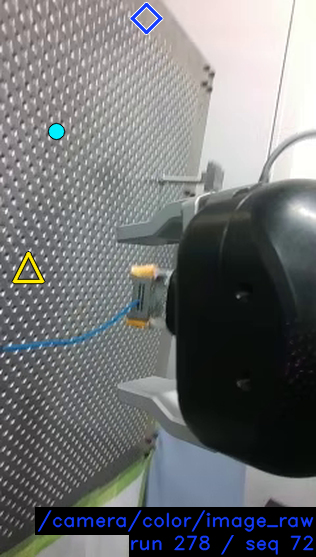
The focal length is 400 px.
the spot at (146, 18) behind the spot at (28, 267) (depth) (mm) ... 119
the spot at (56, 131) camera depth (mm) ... 469
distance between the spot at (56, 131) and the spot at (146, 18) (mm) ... 264
